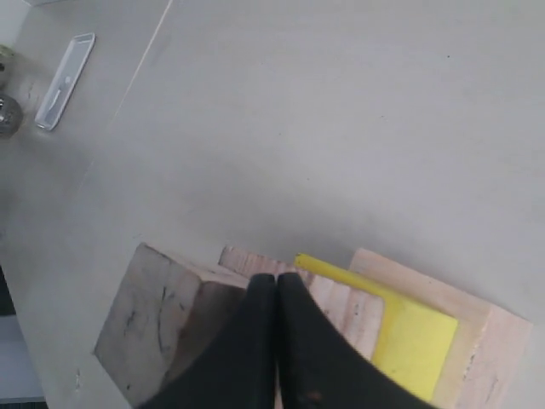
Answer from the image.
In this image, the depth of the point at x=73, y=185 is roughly 0.797 m.
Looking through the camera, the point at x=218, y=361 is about 0.075 m away.
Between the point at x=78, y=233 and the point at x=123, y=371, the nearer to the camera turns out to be the point at x=123, y=371.
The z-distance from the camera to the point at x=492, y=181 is 0.296 m.
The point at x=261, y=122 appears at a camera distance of 0.492 m.
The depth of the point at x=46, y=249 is 0.781 m.
